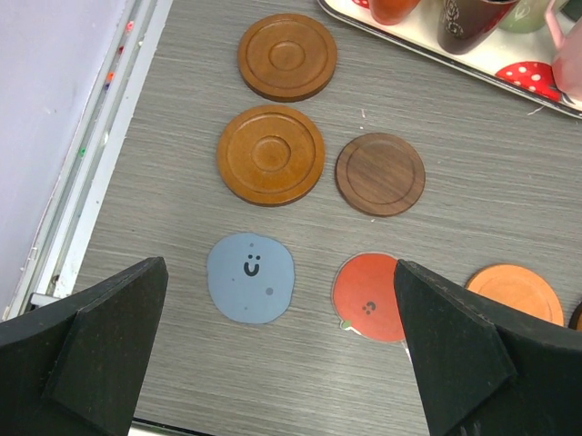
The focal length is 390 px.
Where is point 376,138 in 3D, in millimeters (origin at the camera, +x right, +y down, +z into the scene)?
(89, -82, 406)

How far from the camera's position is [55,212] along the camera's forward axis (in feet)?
1.400

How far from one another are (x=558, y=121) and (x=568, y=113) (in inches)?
0.56

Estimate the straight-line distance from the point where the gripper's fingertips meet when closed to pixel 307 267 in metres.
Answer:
0.227

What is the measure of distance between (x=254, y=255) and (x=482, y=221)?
0.740 ft

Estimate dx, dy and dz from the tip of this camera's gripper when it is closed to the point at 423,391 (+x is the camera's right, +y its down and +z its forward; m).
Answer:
(0.045, 0.034, -0.029)

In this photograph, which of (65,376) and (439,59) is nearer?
(65,376)

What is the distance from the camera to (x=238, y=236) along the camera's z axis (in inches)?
14.97

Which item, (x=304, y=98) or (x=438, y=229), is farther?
(x=304, y=98)

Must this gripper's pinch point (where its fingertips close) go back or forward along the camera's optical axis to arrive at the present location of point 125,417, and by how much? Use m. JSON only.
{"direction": "back", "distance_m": 0.039}

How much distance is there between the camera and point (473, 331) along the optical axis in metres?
0.088

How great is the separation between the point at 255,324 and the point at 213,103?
0.237 m

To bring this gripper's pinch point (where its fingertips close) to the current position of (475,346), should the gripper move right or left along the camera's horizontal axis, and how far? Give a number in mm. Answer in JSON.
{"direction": "right", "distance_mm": 46}

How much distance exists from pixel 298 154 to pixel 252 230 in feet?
0.293

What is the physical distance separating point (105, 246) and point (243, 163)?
0.158m

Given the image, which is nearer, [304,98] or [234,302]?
[234,302]

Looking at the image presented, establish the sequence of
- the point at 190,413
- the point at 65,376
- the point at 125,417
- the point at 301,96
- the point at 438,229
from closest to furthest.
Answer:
the point at 65,376 < the point at 125,417 < the point at 190,413 < the point at 438,229 < the point at 301,96

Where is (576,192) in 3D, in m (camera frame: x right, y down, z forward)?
(0.286, -0.026, 0.394)

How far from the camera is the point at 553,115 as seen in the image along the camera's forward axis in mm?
418

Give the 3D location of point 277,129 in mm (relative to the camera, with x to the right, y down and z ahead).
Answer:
(-14, -91, 404)

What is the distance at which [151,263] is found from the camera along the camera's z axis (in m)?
0.134

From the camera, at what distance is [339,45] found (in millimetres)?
443

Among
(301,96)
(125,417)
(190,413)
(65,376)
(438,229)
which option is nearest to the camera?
(65,376)

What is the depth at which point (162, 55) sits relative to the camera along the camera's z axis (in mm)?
441

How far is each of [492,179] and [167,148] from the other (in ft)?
1.097

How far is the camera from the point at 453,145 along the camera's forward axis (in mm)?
408

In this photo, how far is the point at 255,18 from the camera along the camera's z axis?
1.489 ft
